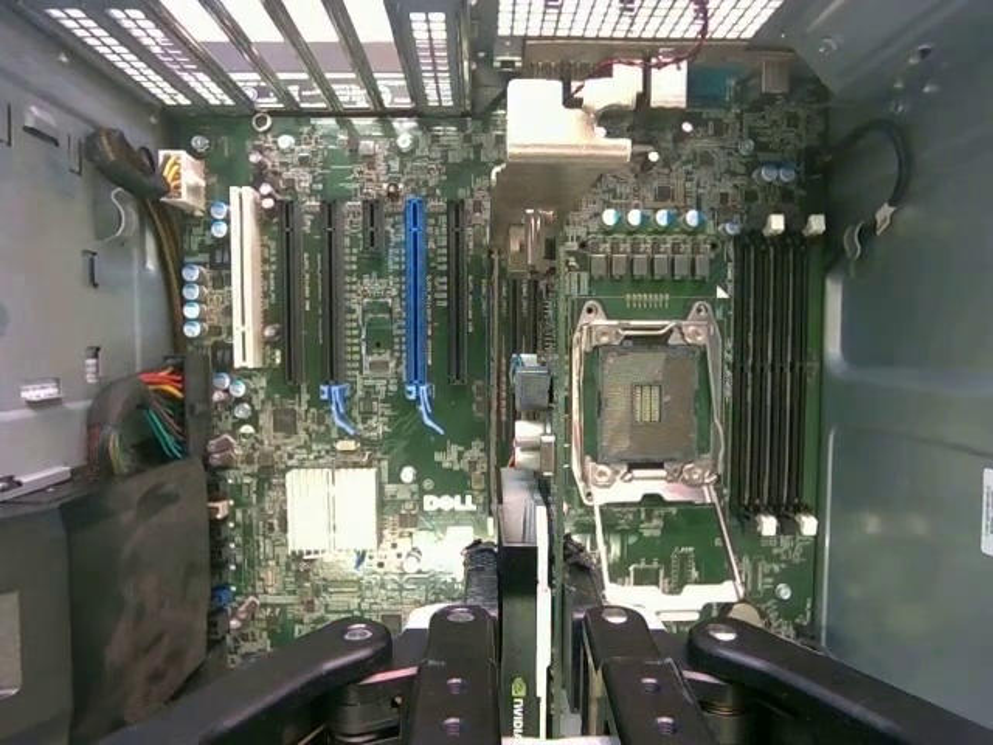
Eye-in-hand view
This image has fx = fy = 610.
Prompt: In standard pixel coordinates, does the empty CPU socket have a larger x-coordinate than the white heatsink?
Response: Yes

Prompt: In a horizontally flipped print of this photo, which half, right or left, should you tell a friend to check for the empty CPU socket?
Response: Left

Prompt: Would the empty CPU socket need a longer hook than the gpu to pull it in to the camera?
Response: Yes

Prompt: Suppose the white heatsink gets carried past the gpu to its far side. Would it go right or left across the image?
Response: Right

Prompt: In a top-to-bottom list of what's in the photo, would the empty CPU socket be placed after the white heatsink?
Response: No

